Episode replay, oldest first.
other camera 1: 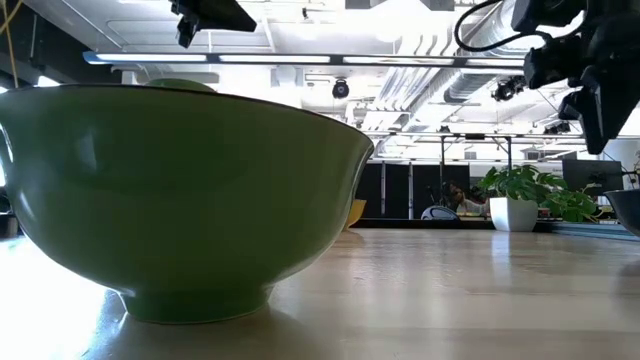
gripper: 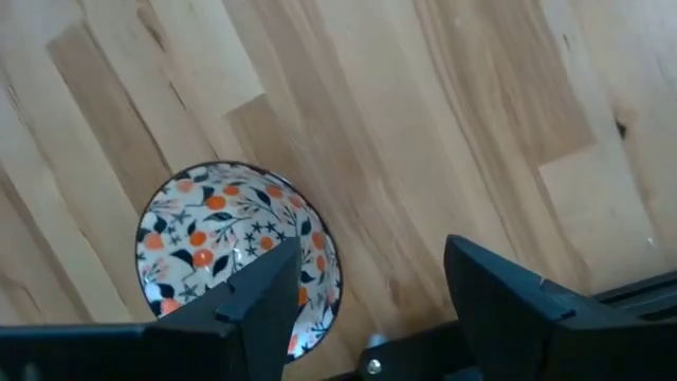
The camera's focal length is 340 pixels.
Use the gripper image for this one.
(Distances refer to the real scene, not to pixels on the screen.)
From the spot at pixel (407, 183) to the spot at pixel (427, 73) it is 67 millimeters.
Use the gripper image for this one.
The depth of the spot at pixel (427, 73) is 202 millimeters.
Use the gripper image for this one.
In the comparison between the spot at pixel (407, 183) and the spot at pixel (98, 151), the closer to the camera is the spot at pixel (407, 183).
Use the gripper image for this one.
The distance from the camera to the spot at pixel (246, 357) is 62 millimeters.
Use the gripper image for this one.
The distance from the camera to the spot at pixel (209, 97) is 227 millimeters.
